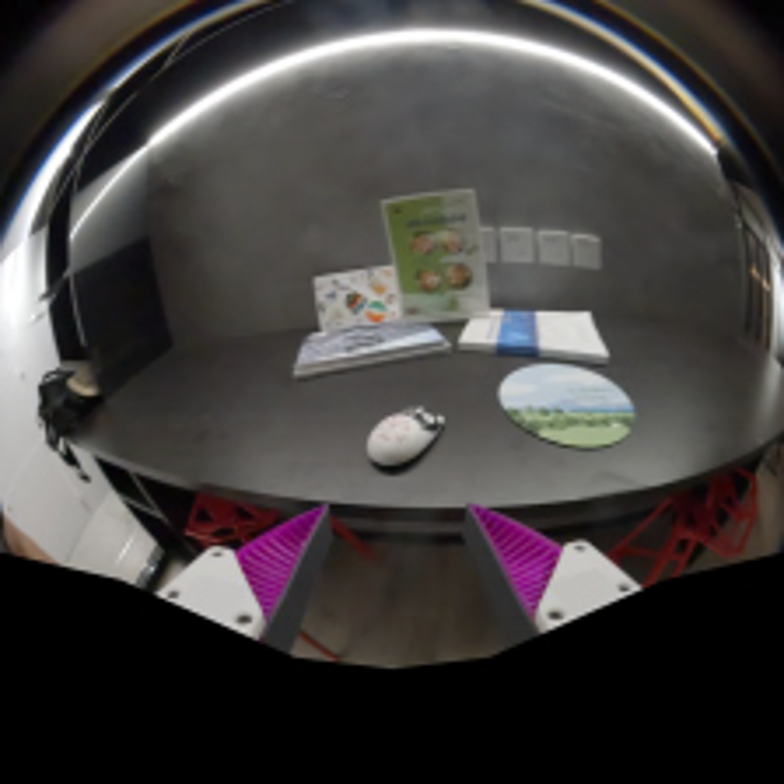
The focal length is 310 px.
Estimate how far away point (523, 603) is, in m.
0.068
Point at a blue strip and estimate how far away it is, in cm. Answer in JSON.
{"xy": [533, 337], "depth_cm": 55.8}
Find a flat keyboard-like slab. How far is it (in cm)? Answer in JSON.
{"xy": [369, 348], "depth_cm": 62.2}
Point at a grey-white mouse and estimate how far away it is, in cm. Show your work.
Pixel: (404, 435)
Opposite edges: (384, 417), (421, 454)
Apparent size = √((421 − 384)² + (454 − 417)²) = 52 px
Physical size ≈ 6.1 cm
Distance from the camera = focal length × physical size / apparent size = 310 × 6.1 / 52 = 36.4 cm
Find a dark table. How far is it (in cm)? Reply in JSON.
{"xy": [246, 414], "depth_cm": 47.2}
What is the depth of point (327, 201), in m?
0.681
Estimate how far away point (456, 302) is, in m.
0.699
